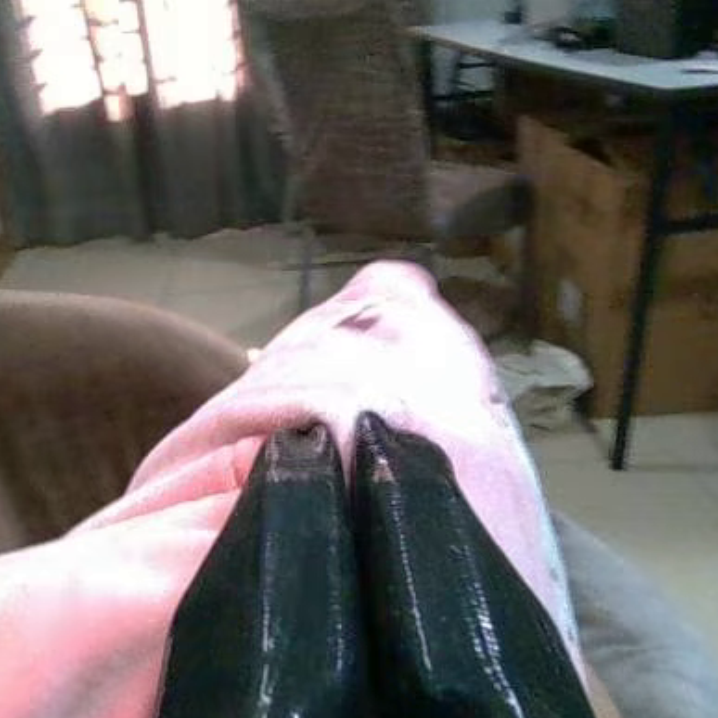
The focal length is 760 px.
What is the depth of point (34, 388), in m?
0.630
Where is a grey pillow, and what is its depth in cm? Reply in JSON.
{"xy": [657, 665], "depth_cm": 63.2}
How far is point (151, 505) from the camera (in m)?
0.113
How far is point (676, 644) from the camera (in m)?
0.646
